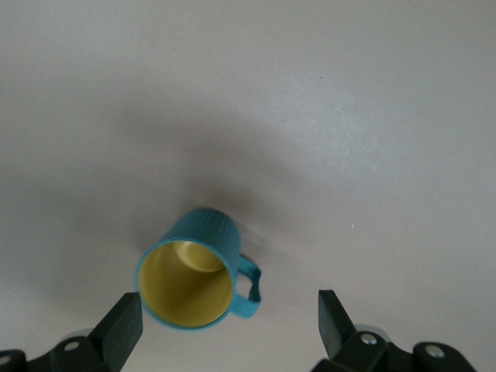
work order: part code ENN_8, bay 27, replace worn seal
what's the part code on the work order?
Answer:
the part code is ENN_8.
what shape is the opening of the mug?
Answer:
the mug's opening is round.
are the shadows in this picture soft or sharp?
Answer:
the shadows are soft and blurry at the edges.
Left or right: which way must the jaws travel to line up with the cup at (194, 271)?
Answer:
Left.
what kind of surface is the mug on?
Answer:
it's on a plain, smooth, light grey surface.
